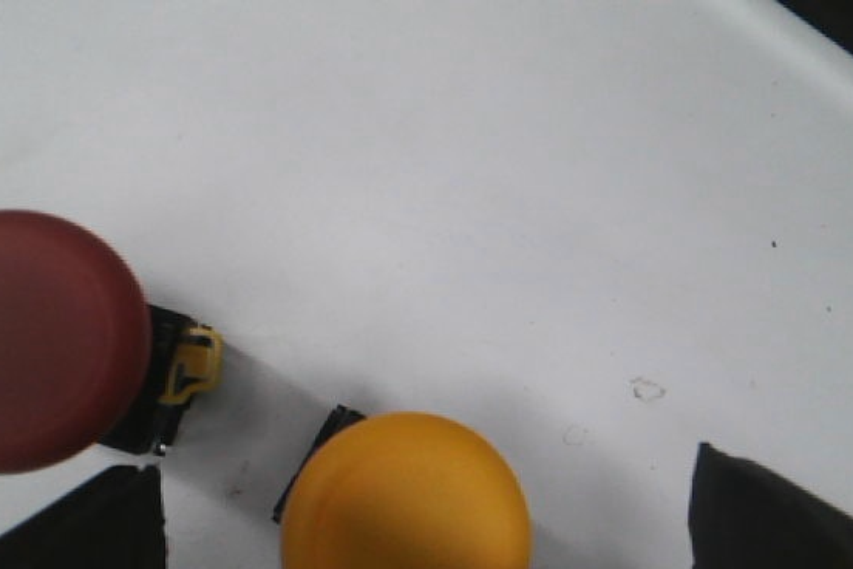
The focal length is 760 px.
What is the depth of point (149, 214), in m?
0.19
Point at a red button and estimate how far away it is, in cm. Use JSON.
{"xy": [39, 310], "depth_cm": 10.9}
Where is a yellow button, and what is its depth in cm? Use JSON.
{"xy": [405, 529], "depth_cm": 11.4}
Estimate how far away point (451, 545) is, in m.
0.11
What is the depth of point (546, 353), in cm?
19.8
